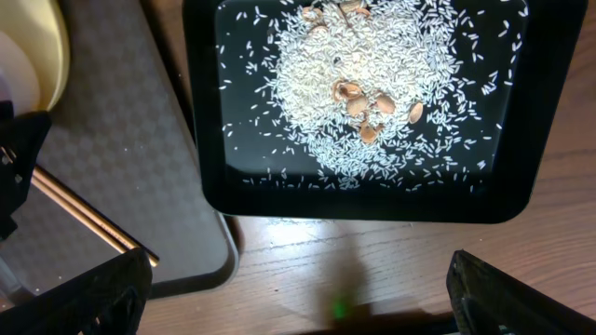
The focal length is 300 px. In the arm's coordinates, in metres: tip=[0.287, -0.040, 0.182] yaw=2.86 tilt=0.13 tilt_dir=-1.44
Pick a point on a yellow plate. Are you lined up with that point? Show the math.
Yellow plate: at (32, 21)
Spot straight below the gripper: (307, 140)
Offset right in the picture ≈ -0.235 m
Offset up in the picture ≈ 0.101 m
Picture right, in the arm's axes = (cos(yaw), sin(yaw)) = (cos(2.86), sin(2.86)) = (-0.961, 0.278)
Picture up, in the arm's axes = (-sin(yaw), cos(yaw)) = (-0.278, -0.961)
Move = offset right * picture right + offset up * picture up = -0.235 * (-0.961, 0.278) + 0.101 * (-0.278, -0.961) = (0.198, -0.162) m
Target = tip + move = (0.287, -0.040) + (0.198, -0.162) = (0.485, -0.202) m
Distance to move = sqrt(0.198^2 + (-0.162)^2) = 0.256 m
Lined up (within 0.02 m)? 0.256 >= 0.02, so no
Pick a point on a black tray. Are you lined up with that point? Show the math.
Black tray: at (520, 107)
Spot straight below the gripper: (307, 140)
Offset right in the picture ≈ 0.174 m
Offset up in the picture ≈ 0.034 m
Picture right, in the arm's axes = (cos(yaw), sin(yaw)) = (cos(2.86), sin(2.86)) = (-0.961, 0.278)
Picture up, in the arm's axes = (-sin(yaw), cos(yaw)) = (-0.278, -0.961)
Move = offset right * picture right + offset up * picture up = 0.174 * (-0.961, 0.278) + 0.034 * (-0.278, -0.961) = (-0.177, 0.016) m
Target = tip + move = (0.287, -0.040) + (-0.177, 0.016) = (0.110, -0.024) m
Distance to move = sqrt((-0.177)^2 + 0.016^2) = 0.178 m
Lined up (within 0.02 m)? 0.178 >= 0.02, so no
